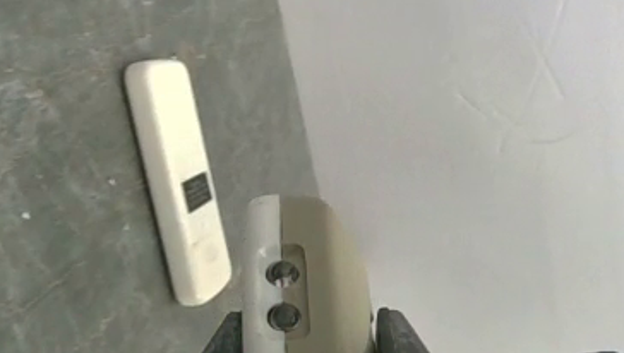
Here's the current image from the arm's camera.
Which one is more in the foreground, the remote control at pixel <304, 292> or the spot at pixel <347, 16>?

remote control at pixel <304, 292>

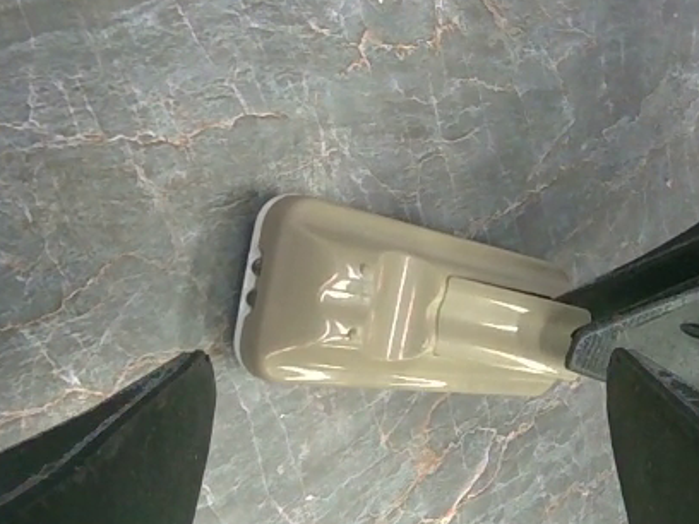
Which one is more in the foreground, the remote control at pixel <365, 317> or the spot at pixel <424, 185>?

remote control at pixel <365, 317>

